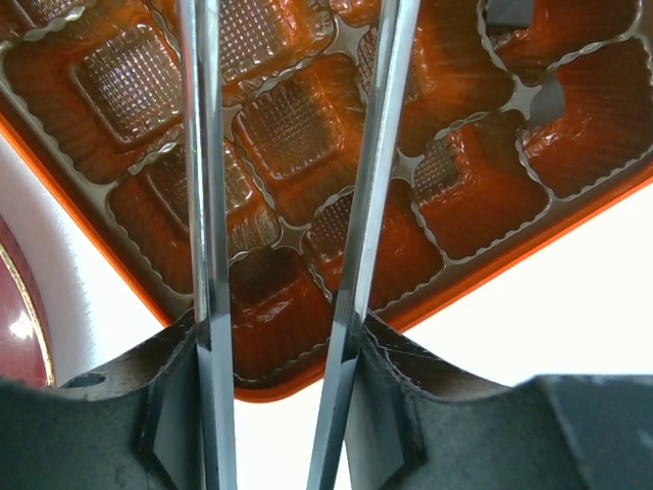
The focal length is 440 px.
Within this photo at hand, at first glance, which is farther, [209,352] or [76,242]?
[76,242]

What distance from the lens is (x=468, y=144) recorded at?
0.194 metres

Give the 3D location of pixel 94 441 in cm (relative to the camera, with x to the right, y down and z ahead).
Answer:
(-2.6, 2.2, 4.7)

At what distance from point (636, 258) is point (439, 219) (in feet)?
0.432

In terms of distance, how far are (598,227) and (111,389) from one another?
0.800 feet

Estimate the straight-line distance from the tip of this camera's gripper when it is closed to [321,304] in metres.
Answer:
0.042

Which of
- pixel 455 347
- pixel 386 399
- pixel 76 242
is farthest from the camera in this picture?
pixel 455 347

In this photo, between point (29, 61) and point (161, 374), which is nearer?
point (161, 374)

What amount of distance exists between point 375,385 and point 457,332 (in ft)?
0.568

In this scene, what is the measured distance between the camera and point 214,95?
2.95 inches

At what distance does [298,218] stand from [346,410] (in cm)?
6.6

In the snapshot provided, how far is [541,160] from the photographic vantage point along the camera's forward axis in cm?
18.9

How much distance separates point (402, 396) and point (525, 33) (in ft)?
0.494

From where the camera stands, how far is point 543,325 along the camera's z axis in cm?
25.1

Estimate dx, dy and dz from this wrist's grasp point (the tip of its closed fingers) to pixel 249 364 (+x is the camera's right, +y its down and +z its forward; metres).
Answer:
(-0.013, 0.028, 0.015)

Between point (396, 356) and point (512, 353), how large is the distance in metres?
0.191

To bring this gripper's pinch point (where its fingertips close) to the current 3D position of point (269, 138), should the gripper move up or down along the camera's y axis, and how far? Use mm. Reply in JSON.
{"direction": "up", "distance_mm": 60}

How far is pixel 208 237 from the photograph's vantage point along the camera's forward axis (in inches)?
3.31

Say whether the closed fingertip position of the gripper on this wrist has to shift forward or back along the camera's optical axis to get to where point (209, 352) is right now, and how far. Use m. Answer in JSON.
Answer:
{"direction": "back", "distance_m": 0.053}

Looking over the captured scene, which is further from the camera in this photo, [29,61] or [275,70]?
[275,70]

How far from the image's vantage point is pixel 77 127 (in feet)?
0.434

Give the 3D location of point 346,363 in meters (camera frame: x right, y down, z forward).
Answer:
(0.004, 0.027, 0.100)

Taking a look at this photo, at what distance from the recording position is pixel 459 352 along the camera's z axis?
24.4cm

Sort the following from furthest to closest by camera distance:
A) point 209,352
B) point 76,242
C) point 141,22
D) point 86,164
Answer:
point 76,242
point 141,22
point 86,164
point 209,352

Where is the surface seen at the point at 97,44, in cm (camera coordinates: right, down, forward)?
(-8.0, -7.0, 14.7)

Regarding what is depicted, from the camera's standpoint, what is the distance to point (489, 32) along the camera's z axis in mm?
161

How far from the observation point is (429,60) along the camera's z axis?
0.179 m
